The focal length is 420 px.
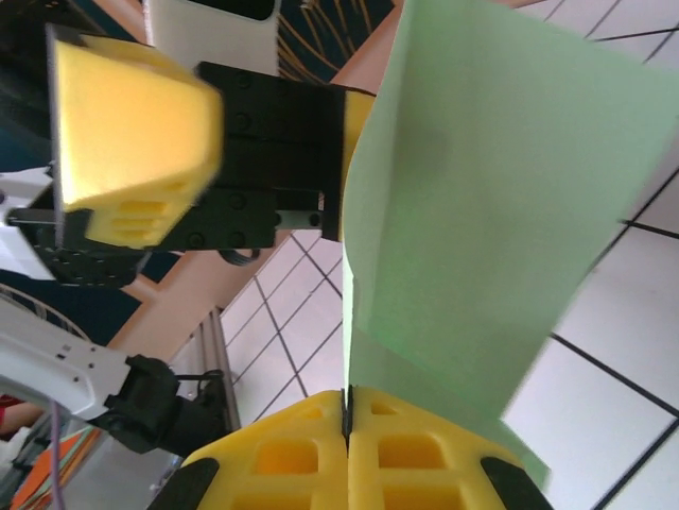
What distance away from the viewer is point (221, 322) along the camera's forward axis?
0.743 m

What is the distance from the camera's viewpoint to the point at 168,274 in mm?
759

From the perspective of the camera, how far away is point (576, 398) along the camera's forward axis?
0.857 ft

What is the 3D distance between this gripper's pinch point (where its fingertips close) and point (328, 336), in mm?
400

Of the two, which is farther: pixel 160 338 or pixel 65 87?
pixel 160 338

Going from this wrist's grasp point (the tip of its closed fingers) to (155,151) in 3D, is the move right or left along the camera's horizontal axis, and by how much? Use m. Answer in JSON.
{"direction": "left", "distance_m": 0.038}

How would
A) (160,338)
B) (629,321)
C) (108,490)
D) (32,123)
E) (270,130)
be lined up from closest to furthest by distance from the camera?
(270,130) → (32,123) → (629,321) → (108,490) → (160,338)

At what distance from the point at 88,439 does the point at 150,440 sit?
509mm

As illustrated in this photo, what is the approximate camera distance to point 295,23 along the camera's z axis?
2.254ft

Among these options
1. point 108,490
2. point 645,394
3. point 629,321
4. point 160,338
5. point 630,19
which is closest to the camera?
point 645,394

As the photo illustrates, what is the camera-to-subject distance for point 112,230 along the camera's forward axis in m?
0.109

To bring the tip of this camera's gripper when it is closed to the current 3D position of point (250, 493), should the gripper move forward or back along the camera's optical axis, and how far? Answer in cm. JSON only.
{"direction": "back", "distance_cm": 3.5}

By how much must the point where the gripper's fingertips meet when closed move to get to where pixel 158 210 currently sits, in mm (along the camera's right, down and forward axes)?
(-46, -46, 8)

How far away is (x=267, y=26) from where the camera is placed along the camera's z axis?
164 mm

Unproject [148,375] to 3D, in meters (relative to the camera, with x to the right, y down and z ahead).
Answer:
(-0.214, 0.130, 0.467)

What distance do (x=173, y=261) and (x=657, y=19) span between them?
73.9 cm

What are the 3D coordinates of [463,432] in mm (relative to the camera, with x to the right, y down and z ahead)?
(21, 29, 70)

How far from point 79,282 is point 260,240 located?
0.540ft

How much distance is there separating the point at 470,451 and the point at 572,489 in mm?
227

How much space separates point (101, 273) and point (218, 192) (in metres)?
0.147

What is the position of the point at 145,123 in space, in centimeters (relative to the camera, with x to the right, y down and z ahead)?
(-3.8, -2.7, 8.2)

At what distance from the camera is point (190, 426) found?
487 mm

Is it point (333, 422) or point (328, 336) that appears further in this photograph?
point (328, 336)

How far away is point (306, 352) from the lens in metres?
0.501

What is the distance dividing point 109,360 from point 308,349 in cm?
21.6

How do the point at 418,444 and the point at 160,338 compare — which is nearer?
the point at 418,444

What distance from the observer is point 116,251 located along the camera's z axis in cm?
12.8
